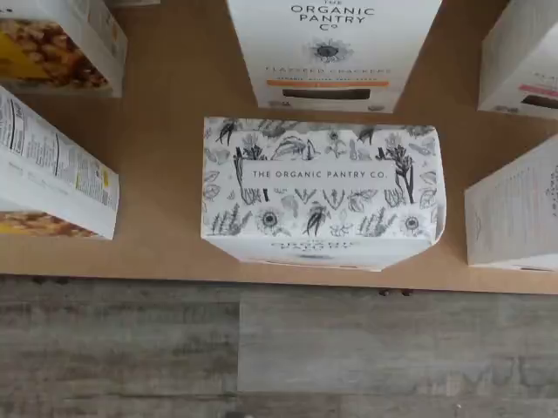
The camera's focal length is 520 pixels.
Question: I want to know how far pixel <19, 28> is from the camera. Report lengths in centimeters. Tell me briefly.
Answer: Looking through the camera, pixel <19, 28> is about 35.1 centimeters away.

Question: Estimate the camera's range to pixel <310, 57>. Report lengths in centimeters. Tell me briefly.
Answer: Relative to the camera, pixel <310, 57> sits at a depth of 36.1 centimeters.

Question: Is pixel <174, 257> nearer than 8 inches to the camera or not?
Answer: nope

